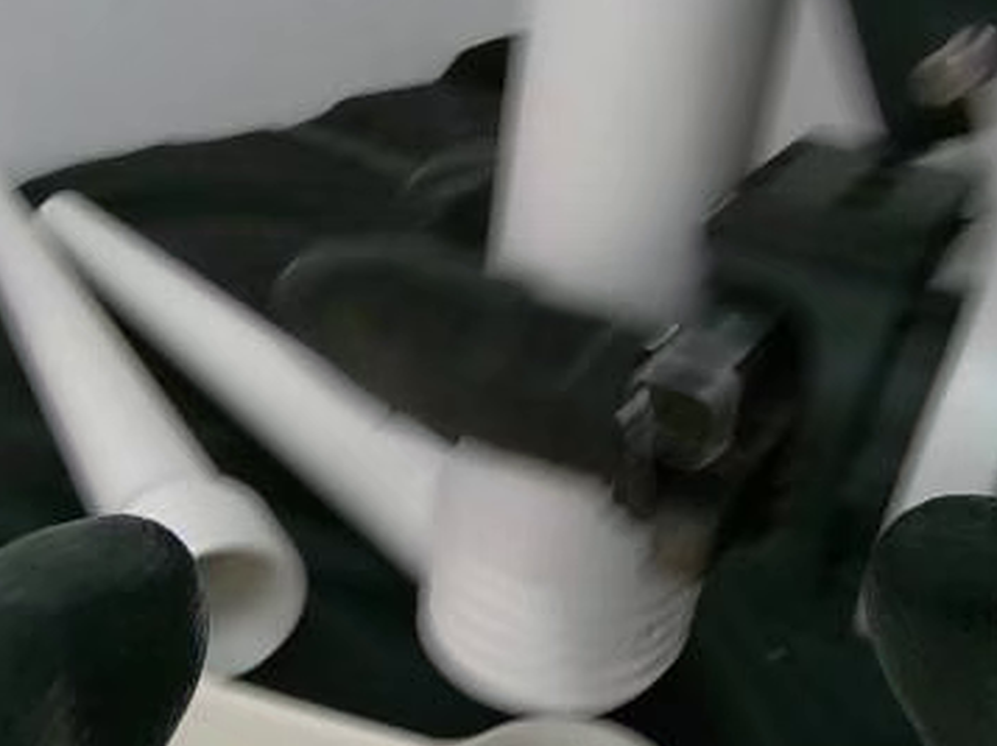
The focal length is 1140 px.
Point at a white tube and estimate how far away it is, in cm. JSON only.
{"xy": [132, 454], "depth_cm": 35.8}
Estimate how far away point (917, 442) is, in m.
0.14
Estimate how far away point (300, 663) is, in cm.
33.2
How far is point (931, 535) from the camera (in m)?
0.10
